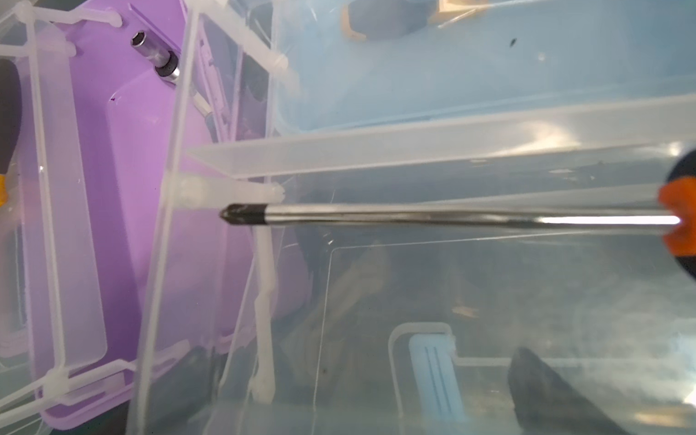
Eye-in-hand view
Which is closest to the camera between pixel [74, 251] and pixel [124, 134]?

pixel [74, 251]

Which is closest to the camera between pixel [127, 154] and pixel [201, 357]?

pixel [201, 357]

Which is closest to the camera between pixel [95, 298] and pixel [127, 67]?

pixel [95, 298]

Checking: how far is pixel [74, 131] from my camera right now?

23.2 centimetres

